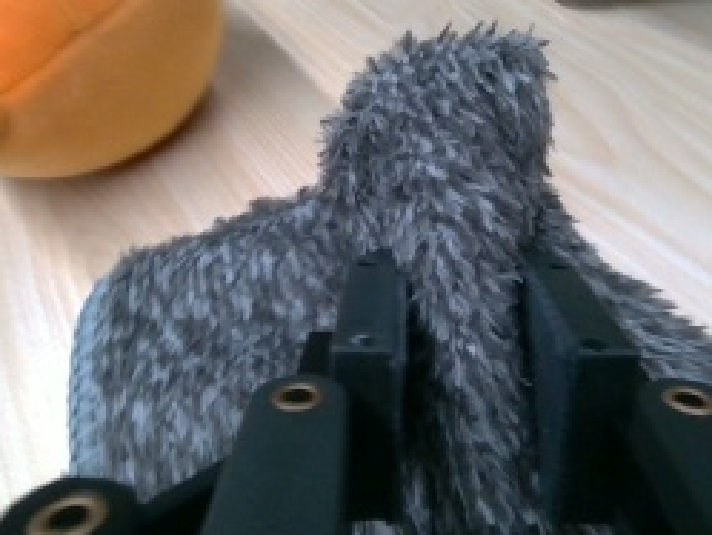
Give me the range from the camera to the surface at (4, 321).
224 mm
Report the point-to-point distance between the surface at (647, 216) and the surface at (404, 238).
134 mm
What depth would a depth sensor at the camera report for the surface at (195, 193)?
243 mm
how far past the surface at (207, 70) is the surface at (330, 38), depth-wise
45 mm
Work out how far the surface at (647, 216) is from the camera's viewpoint.
197 mm
Depth of the surface at (404, 238) from the viewer?
96 mm
Checking: how far is the surface at (441, 118) from my camera right now?
101 mm
